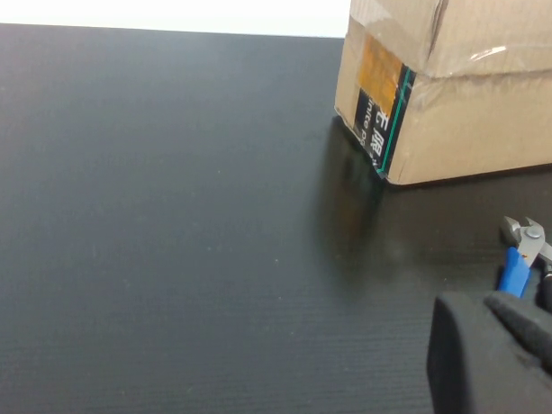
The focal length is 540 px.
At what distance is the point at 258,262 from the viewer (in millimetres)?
324

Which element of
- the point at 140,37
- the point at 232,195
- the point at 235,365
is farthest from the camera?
the point at 140,37

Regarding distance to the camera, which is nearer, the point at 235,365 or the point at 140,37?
the point at 235,365

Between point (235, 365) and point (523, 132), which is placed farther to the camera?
point (523, 132)

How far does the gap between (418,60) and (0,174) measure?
11.24 inches

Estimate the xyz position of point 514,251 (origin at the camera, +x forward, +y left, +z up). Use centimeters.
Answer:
(33.2, -14.4, -2.7)

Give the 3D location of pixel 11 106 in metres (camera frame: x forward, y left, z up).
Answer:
(0.450, 0.218, 0.083)

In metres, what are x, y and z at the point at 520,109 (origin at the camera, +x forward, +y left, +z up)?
(0.362, -0.159, 0.064)

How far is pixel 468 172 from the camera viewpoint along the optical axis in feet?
1.294

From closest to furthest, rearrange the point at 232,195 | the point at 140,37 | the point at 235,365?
the point at 235,365
the point at 232,195
the point at 140,37

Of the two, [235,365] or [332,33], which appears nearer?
[235,365]

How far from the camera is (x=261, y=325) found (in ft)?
0.945

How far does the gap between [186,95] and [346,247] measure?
223 millimetres

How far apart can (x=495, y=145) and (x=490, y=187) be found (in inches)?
1.18

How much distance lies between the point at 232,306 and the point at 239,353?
0.030 m

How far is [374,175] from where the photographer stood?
0.398m

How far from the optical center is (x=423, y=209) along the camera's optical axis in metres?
0.369

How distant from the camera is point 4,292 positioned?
11.68 inches

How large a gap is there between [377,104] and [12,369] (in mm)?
275

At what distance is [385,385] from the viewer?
263 millimetres

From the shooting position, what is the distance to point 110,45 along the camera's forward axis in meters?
0.552

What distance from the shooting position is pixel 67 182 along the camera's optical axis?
37.3 cm

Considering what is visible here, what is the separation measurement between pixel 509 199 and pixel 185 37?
1.199 ft
